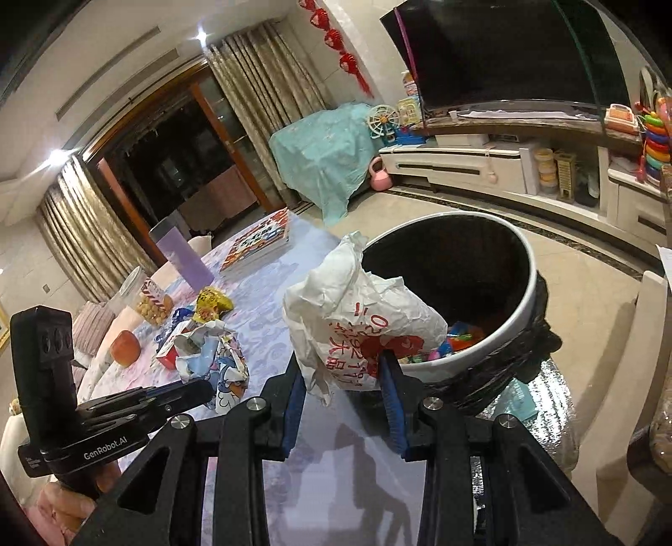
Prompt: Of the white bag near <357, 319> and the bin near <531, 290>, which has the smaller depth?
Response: white bag

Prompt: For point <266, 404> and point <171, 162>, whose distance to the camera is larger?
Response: point <171, 162>

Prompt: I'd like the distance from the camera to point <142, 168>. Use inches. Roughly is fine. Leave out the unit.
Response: 97

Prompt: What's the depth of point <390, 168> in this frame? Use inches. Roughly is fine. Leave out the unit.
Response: 67

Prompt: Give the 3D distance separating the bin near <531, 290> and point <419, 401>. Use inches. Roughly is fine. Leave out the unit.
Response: 5

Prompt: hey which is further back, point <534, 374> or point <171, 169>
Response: point <171, 169>

